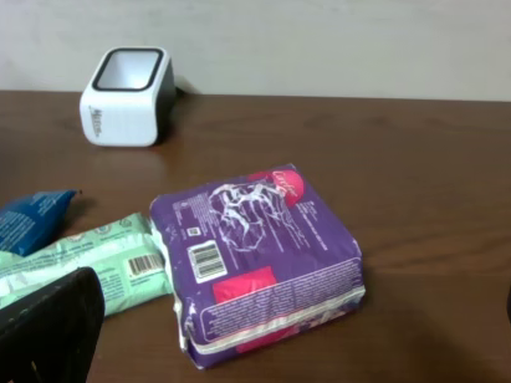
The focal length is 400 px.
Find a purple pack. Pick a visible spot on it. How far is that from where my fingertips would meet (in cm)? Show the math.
Where the fingertips would meet: at (298, 305), depth ≈ 9.5 cm
Purple pack: at (262, 254), depth ≈ 25.5 cm
Ahead = object depth - fingertip depth = 25.5 - 9.5 = 16.0 cm
Right of the fingertips ≈ -2.3 cm
Down from the fingertips ≈ 2.6 cm
Straight-line distance = sqrt(ahead^2 + right^2 + down^2) = sqrt(16.0^2 + (-2.3)^2 + 2.6^2) = 16.4 cm
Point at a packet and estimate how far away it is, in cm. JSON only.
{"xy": [113, 248], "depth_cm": 29.1}
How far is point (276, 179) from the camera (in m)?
0.316
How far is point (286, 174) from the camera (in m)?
0.328
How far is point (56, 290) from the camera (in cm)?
8.1
